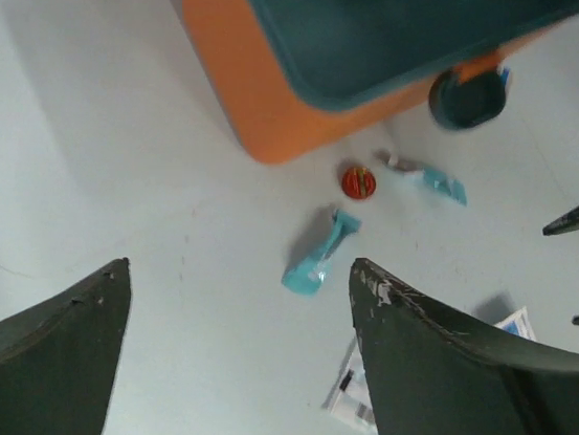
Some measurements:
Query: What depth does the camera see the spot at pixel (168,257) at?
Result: 30.9 cm
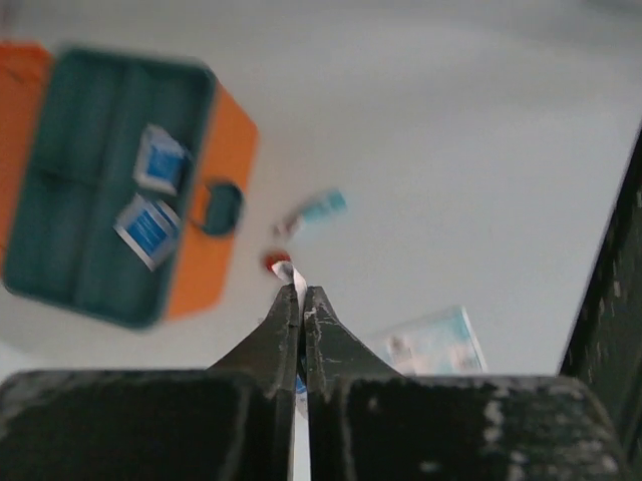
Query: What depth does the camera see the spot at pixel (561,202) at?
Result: 40.7 cm
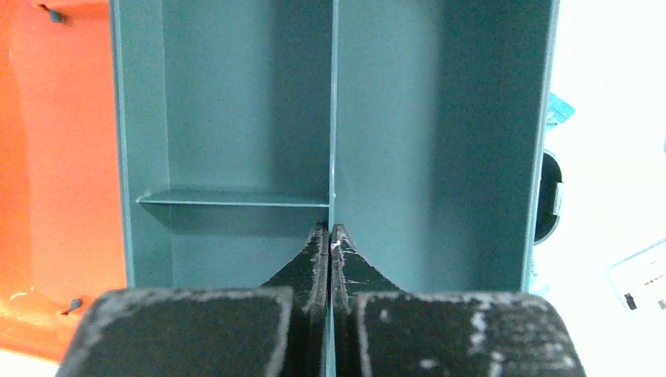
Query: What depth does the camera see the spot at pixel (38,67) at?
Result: 24.5 cm
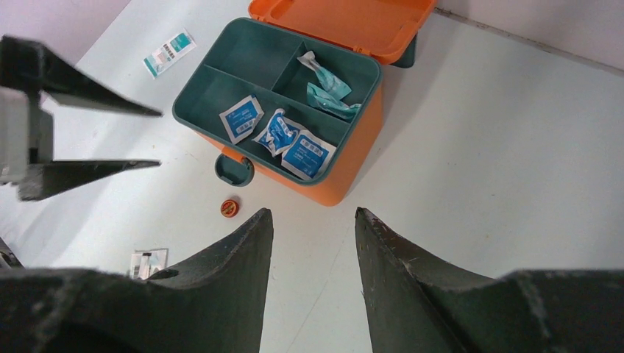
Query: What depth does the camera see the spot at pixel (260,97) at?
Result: 38.1 cm
